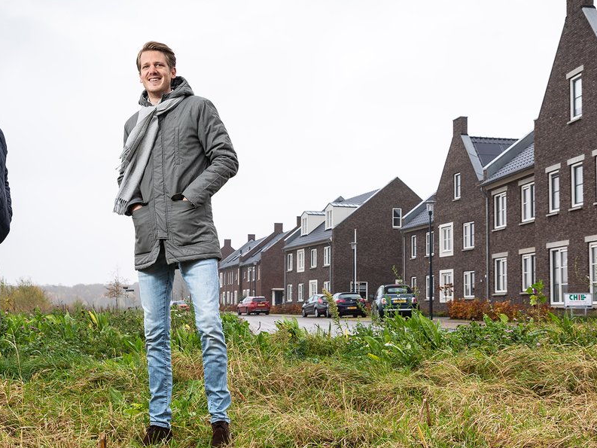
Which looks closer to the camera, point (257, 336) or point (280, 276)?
point (257, 336)

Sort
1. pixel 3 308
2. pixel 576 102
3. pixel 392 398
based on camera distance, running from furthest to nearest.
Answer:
pixel 576 102 > pixel 3 308 > pixel 392 398

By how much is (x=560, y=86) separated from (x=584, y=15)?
99.2 inches

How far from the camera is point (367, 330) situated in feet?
26.0

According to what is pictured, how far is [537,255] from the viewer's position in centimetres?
2775

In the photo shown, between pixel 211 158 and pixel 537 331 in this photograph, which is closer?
pixel 211 158

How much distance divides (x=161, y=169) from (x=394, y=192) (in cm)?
5017

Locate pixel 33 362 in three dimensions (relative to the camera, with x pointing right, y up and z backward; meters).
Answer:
(-2.33, -1.22, -6.45)

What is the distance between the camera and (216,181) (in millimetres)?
3912

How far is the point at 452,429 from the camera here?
387 cm

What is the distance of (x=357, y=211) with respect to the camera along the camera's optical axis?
52.6m

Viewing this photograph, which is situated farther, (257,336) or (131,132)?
(257,336)

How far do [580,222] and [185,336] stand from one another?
20.1 m

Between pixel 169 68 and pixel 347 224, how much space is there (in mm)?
48536

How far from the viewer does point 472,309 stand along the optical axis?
97.1 feet

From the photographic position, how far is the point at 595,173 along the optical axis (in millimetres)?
24257

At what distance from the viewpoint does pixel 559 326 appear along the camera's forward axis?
26.1ft

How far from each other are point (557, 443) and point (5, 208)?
312 centimetres

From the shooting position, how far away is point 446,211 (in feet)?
123

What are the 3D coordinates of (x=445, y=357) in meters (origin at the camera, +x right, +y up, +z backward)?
(1.26, -1.15, -6.60)

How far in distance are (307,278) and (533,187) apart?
30.1 metres

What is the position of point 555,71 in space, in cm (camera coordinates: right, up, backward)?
(893, 531, -2692)

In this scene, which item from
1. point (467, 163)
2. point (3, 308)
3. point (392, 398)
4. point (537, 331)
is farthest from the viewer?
point (467, 163)
